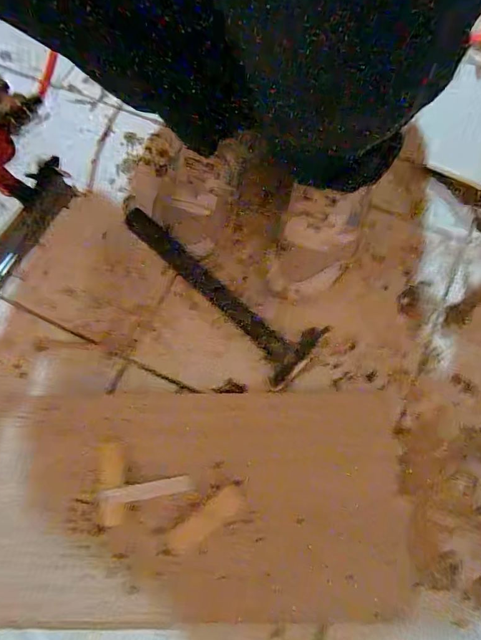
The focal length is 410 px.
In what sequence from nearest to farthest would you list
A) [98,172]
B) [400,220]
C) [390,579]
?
1. [390,579]
2. [400,220]
3. [98,172]

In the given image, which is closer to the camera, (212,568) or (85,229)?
(212,568)

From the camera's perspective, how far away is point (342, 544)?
0.390 meters

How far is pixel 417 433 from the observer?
0.421 m

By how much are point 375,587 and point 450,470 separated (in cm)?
13.7

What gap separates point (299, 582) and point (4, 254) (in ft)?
1.383

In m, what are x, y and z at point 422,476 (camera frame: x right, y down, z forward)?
(0.190, 0.162, 0.407)

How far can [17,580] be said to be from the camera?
0.402 m

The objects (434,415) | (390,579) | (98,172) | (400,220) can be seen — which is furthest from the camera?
(98,172)

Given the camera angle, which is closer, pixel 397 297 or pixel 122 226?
pixel 397 297

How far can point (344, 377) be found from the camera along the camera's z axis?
0.440m

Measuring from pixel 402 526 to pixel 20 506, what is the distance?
381 mm

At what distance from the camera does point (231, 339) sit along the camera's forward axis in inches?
17.89

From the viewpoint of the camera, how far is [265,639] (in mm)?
371

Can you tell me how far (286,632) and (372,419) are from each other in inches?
8.59

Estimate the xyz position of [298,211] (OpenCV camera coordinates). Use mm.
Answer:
(62, -114, 426)

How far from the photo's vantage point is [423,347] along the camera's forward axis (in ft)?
1.465

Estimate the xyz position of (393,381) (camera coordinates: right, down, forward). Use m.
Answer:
(0.171, 0.067, 0.439)

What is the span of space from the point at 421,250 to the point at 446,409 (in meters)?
0.186

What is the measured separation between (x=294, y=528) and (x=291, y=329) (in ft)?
0.669

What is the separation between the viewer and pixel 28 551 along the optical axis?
15.85 inches

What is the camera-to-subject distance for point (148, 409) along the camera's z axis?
0.439 m
